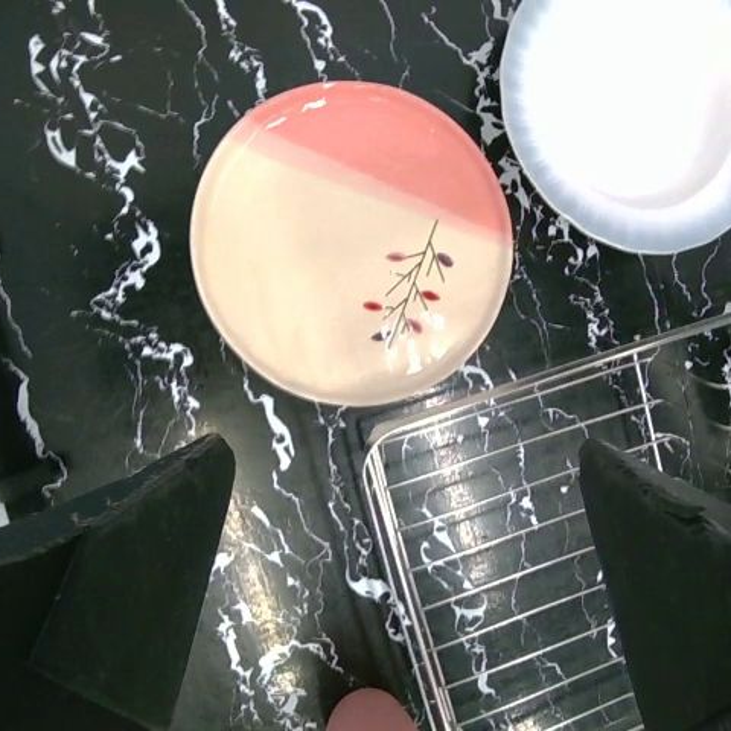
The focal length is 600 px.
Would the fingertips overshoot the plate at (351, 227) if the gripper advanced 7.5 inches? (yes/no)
No

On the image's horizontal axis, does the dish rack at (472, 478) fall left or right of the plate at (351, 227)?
Right

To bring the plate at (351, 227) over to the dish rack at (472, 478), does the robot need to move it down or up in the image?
Down

